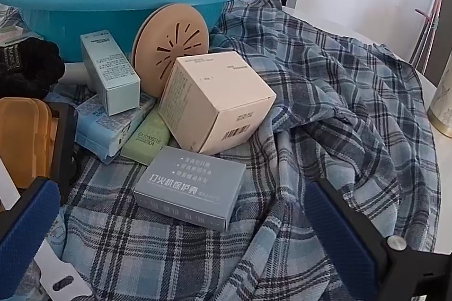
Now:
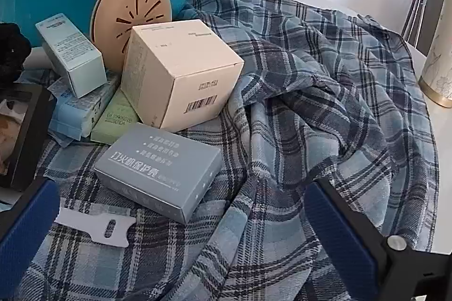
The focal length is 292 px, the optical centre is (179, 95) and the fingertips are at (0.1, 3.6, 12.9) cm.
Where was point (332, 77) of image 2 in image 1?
[350, 108]
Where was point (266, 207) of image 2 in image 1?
[291, 227]
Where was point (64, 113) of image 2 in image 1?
[93, 132]
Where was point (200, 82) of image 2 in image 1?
[239, 115]
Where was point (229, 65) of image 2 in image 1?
[263, 99]
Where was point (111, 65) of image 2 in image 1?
[149, 90]
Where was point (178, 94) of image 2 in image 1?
[219, 125]
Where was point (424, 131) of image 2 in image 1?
[430, 160]
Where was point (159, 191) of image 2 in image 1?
[200, 205]
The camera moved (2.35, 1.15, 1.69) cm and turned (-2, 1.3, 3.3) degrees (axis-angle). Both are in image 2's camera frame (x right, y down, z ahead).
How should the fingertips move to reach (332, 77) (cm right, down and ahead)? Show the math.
Same point in image 1: (350, 108)
Lens distortion: too large to triangulate
Depth by eye ~ 26.6 cm
Right of the camera ~ 15.5 cm
Down from the camera ~ -1.9 cm
From the fingertips = (right, down, depth) - fingertips = (15.5, -1.9, 26.6) - (0.1, 3.6, 12.9) = (15.4, -5.5, 13.7) cm
Between the fingers? no
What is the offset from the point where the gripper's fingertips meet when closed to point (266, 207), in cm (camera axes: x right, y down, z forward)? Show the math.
Same point in image 1: (291, 227)
Lens distortion: too large to triangulate
Depth by eye ~ 15.3 cm
Right of the camera ~ 5.0 cm
Down from the camera ~ 6.4 cm
From the fingertips = (right, down, depth) - fingertips = (5.0, 6.4, 15.3) - (0.1, 3.6, 12.9) = (4.9, 2.8, 2.4) cm
Between the fingers? no
